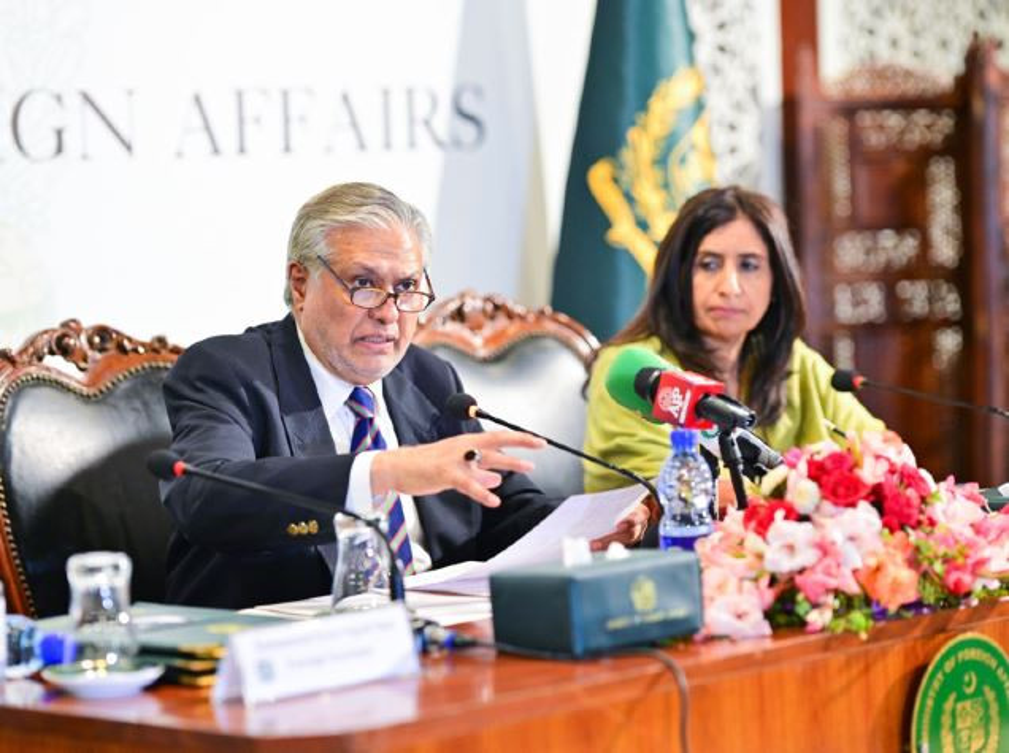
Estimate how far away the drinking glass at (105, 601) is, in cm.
334.0
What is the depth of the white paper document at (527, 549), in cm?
454.2
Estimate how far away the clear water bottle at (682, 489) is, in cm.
429.4
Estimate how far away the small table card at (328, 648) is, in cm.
315.2
